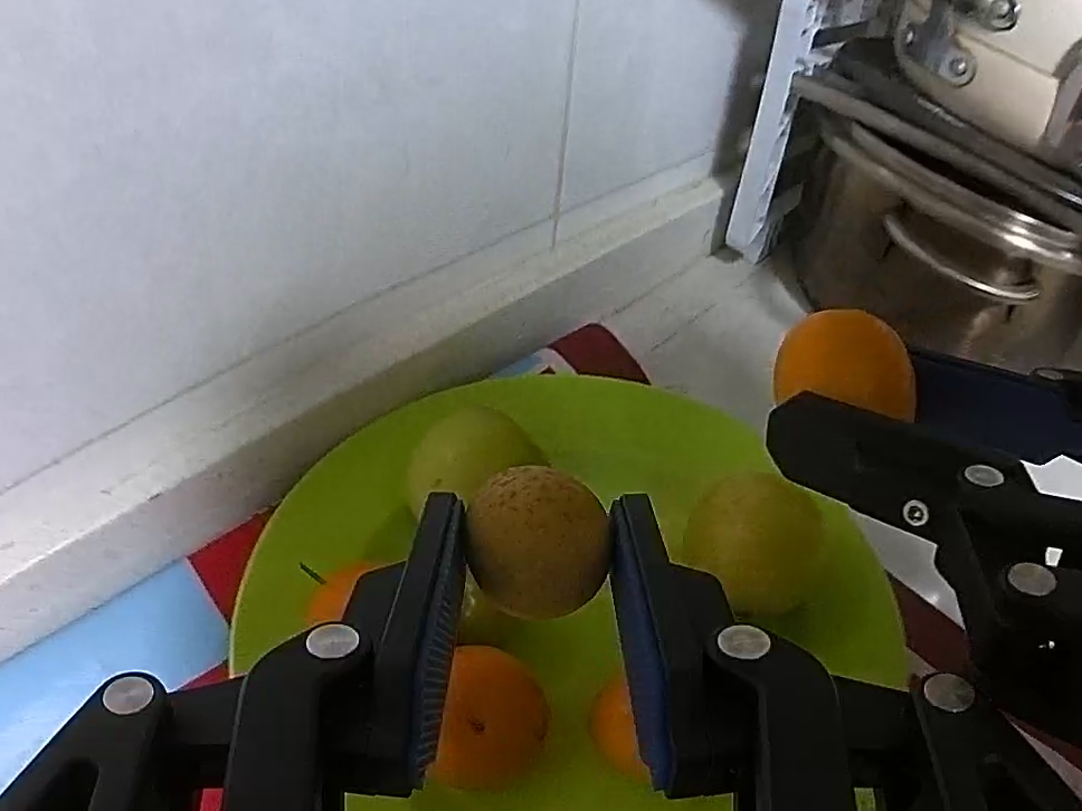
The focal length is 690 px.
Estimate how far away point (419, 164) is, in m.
0.233
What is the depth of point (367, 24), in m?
0.186
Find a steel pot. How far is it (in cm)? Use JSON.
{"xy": [976, 278], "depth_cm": 27.1}
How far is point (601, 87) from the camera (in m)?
0.282
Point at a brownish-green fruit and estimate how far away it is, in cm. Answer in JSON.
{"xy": [541, 550], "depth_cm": 10.5}
